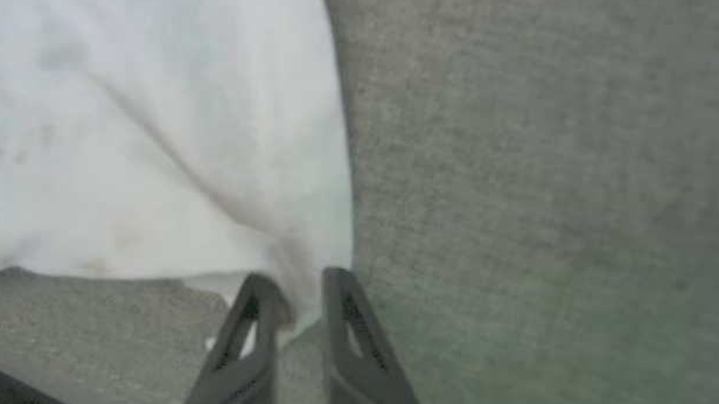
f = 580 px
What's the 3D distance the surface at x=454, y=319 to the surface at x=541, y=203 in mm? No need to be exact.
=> 27 mm
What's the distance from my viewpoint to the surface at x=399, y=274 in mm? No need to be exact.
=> 117 mm
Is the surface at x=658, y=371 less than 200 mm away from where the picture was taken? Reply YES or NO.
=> YES
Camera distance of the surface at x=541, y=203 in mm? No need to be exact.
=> 111 mm
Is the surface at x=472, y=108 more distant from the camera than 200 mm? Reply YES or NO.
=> NO
